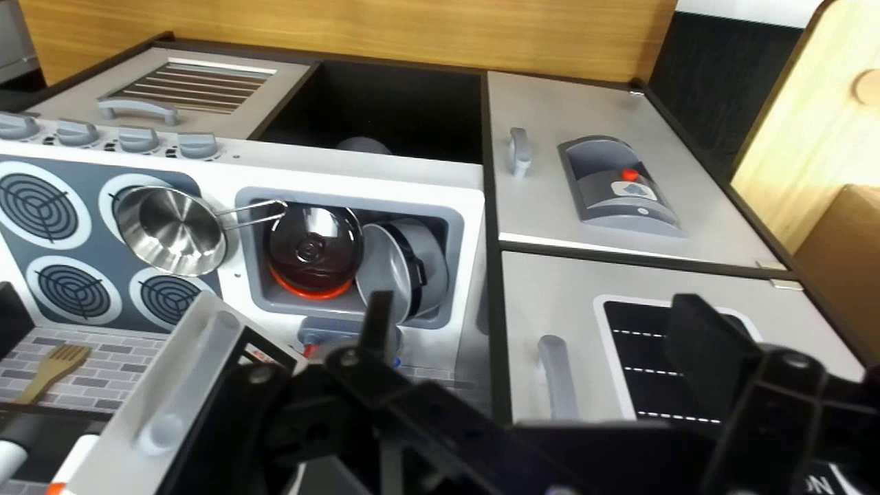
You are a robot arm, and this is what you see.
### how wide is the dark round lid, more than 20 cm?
no

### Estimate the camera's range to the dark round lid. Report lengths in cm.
59.7 cm

